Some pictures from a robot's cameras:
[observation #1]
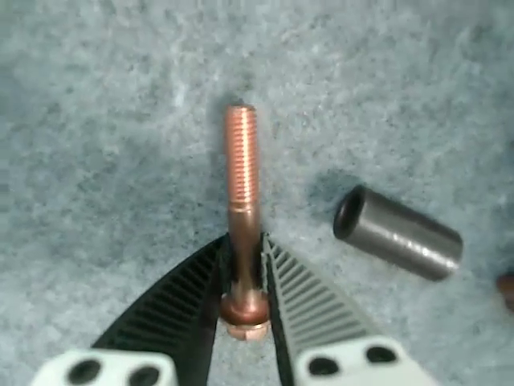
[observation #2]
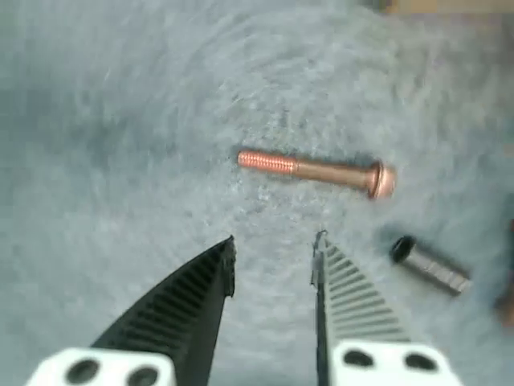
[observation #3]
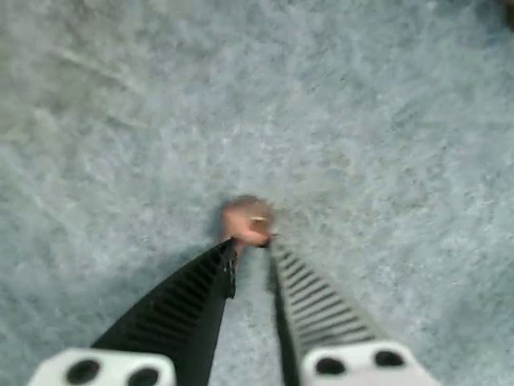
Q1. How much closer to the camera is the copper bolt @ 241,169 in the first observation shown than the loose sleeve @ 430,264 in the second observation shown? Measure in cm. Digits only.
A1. 7.1

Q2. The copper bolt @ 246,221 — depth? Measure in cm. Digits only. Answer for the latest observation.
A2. 11.9

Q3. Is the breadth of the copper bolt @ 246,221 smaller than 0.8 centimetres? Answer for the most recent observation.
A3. No

